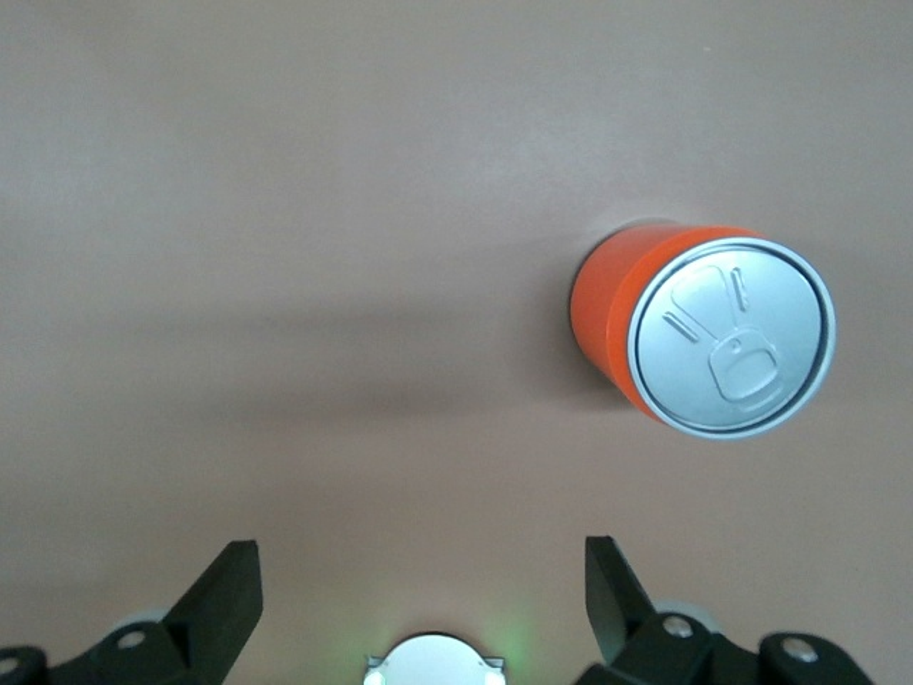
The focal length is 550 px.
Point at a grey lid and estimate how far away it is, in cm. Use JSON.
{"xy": [733, 327], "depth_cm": 43.2}
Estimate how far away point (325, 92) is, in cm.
58.9
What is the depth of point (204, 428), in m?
0.68
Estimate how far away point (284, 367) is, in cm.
65.7
